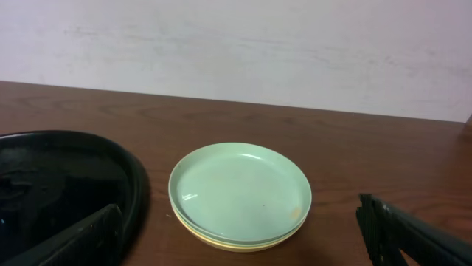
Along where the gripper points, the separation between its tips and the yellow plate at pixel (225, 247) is 11 cm.
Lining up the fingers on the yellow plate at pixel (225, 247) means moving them 1 cm left and 14 cm down.
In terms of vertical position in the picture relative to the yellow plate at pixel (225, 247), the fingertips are further up.
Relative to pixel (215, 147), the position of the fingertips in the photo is lower.
